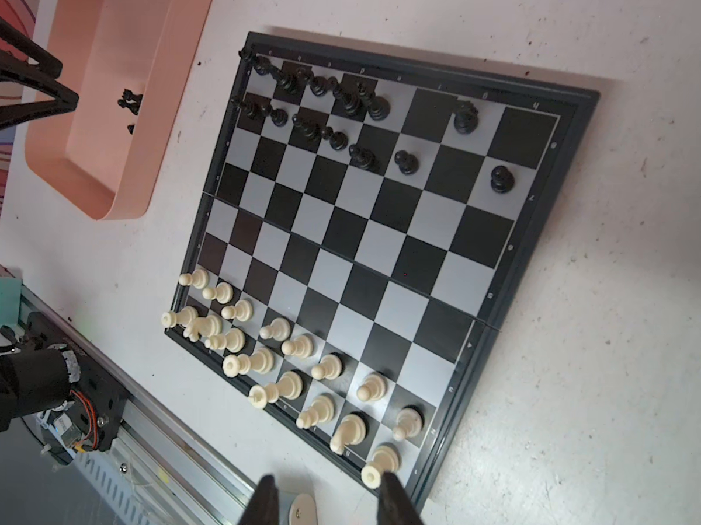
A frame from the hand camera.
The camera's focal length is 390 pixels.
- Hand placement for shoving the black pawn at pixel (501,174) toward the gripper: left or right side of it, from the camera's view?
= right
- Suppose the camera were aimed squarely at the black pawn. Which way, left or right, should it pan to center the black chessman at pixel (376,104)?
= left
